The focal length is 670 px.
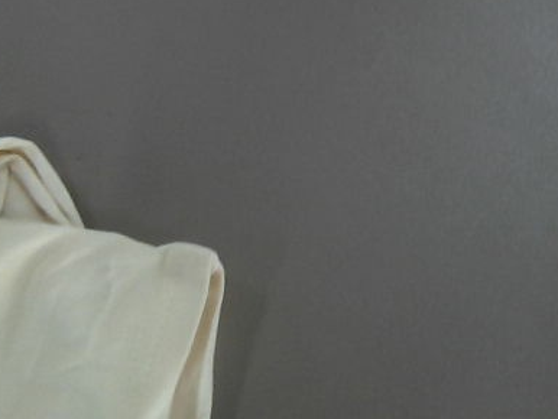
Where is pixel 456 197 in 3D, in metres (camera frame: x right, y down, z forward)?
(0.068, -0.005, 0.254)

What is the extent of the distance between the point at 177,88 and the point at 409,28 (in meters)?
0.099

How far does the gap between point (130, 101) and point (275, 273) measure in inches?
3.62

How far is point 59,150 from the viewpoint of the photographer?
273 mm

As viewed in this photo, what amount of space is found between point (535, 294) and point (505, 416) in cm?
4.5

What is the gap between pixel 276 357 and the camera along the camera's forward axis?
247mm

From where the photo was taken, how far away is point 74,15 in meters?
0.285

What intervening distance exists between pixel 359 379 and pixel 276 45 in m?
0.136

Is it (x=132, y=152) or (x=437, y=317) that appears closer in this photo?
(x=437, y=317)

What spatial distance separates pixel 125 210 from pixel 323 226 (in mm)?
77

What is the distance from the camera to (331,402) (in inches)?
9.52

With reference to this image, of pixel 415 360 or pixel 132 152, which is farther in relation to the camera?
pixel 132 152

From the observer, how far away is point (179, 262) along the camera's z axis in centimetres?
25.1

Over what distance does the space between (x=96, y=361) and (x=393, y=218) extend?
12.1 cm

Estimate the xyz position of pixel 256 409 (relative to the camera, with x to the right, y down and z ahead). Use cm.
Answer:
(-0.8, 7.1, 24.4)

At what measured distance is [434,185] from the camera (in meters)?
0.256

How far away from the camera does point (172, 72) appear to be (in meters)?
0.275

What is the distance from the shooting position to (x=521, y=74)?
262 mm

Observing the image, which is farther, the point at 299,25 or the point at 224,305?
the point at 299,25

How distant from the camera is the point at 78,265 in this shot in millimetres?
258

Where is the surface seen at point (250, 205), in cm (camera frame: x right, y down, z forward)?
(-1.1, -0.1, 26.0)
